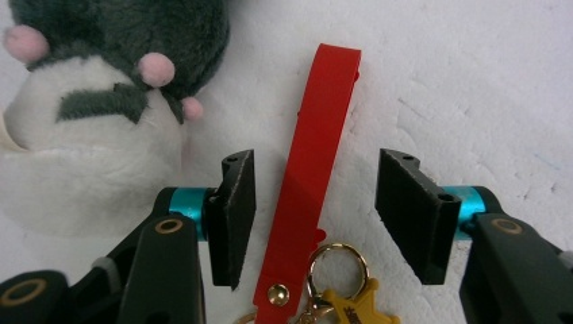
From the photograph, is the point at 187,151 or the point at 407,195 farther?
the point at 187,151

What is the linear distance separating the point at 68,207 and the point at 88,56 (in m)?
0.041

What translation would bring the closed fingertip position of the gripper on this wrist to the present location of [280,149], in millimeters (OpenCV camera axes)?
(-11, -12, 8)

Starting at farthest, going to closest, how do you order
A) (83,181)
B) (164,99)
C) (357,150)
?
(357,150)
(164,99)
(83,181)

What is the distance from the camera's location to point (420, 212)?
0.071 metres

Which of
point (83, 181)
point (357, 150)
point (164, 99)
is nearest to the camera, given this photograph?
point (83, 181)

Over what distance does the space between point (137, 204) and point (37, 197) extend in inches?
0.89

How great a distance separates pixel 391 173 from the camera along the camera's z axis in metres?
0.085

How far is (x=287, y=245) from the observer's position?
108mm

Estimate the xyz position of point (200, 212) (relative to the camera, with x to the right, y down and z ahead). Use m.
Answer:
(-0.020, 0.012, 0.069)

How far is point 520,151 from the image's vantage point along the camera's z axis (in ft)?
0.373

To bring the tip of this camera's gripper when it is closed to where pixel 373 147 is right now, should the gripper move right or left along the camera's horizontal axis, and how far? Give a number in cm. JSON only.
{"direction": "right", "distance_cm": 2.6}

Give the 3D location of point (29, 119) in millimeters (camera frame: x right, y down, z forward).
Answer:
(-62, -10, 70)

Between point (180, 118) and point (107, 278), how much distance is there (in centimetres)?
5.5

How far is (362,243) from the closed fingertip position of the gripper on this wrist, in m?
0.033

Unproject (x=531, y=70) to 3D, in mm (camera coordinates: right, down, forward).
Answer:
(99, -37, 118)

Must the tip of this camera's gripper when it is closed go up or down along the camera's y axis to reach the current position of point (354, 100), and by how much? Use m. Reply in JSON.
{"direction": "up", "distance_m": 0.032}

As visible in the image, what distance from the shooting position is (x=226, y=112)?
0.408 ft

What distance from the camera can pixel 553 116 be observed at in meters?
0.115

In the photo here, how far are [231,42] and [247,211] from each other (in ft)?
0.265

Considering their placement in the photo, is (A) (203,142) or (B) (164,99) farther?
(A) (203,142)

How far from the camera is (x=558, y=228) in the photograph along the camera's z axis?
109 mm

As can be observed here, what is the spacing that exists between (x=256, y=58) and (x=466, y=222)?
10.0 centimetres

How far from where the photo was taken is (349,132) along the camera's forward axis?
0.120 meters

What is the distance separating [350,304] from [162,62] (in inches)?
3.93

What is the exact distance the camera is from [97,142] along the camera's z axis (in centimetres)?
7.3

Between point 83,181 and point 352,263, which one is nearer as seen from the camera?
point 83,181
